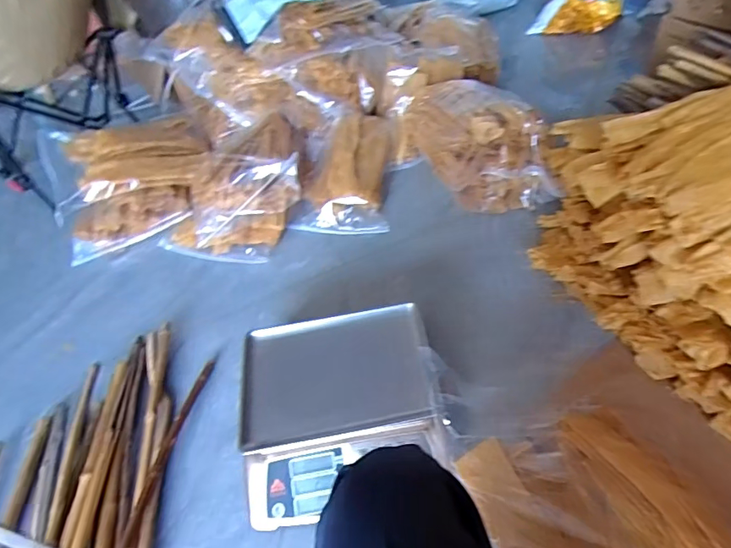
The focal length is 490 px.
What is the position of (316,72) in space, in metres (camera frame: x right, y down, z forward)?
(-0.133, -0.552, 1.348)

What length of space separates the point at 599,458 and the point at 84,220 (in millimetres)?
1198

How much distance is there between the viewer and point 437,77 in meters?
1.414

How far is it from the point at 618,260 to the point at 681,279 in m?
0.126

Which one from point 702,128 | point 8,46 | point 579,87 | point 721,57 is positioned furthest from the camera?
point 579,87

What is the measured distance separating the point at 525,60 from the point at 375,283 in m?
1.557

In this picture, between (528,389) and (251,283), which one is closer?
(528,389)

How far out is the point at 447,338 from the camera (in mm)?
976

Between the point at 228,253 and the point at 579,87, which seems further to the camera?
the point at 579,87

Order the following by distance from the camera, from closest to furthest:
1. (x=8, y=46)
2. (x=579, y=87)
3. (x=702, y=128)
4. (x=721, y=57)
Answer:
(x=702, y=128), (x=721, y=57), (x=8, y=46), (x=579, y=87)

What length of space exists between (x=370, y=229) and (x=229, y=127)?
52.7 cm

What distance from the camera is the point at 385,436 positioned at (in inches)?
31.49

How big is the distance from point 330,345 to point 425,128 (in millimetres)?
656

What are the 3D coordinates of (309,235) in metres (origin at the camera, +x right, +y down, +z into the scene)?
(-0.137, -0.095, 1.219)

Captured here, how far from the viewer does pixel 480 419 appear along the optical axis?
2.717 ft

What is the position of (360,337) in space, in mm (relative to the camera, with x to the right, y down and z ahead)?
(-9, 113, 880)

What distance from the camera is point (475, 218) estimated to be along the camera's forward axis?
3.865 ft

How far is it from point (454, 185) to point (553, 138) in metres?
0.261

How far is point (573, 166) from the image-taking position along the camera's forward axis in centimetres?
89.9

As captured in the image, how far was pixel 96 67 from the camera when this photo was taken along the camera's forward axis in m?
1.349

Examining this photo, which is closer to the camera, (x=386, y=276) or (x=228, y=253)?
(x=386, y=276)

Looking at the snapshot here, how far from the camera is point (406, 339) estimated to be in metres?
0.851

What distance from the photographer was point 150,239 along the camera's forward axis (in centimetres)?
124.4
